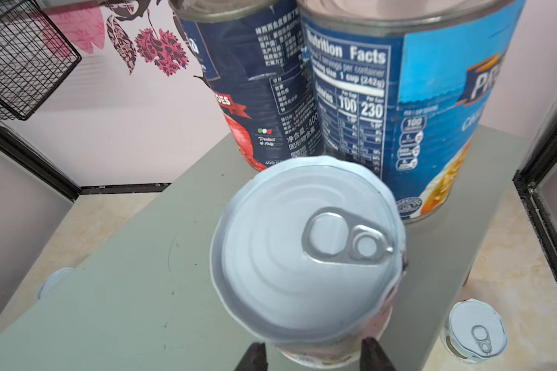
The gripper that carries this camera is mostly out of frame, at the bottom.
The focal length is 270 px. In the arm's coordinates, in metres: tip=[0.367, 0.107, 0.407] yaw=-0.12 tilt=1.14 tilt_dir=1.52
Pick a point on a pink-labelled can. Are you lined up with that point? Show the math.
Pink-labelled can: at (310, 239)
Spot straight below the gripper: (308, 352)
Offset right in the image ≈ 0.003 m
Offset up in the image ≈ 0.031 m
Image right, in the arm's axes = (cos(yaw), sin(yaw)) = (cos(-0.12), sin(-0.12)) = (0.993, -0.120)
Image up, in the arm's axes = (-sin(yaw), cos(yaw)) = (0.120, 0.993)
Move = offset right × image right + offset up × image up = 0.003 × (0.993, -0.120) + 0.031 × (0.120, 0.993) = (0.007, 0.030) m
Target = tip + move = (0.367, 0.107) + (0.007, 0.030) = (0.374, 0.137) m
Length of the move = √(0.007² + 0.030²) = 0.031 m
Lined up (within 0.02 m)? 0.031 ≥ 0.02, so no
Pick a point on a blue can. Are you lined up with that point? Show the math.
Blue can: at (408, 45)
Spot straight below the gripper: (308, 352)
Offset right in the image ≈ 0.041 m
Offset up in the image ≈ 0.066 m
Image right, in the arm's axes = (cos(yaw), sin(yaw)) = (cos(-0.12), sin(-0.12)) = (0.993, -0.120)
Image up, in the arm's axes = (-sin(yaw), cos(yaw)) = (0.120, 0.993)
Move = offset right × image right + offset up × image up = 0.041 × (0.993, -0.120) + 0.066 × (0.120, 0.993) = (0.049, 0.061) m
Target = tip + move = (0.367, 0.107) + (0.049, 0.061) = (0.416, 0.168) m
Length of the move = √(0.049² + 0.061²) = 0.078 m
Lined up (within 0.02 m)? 0.078 ≥ 0.02, so no
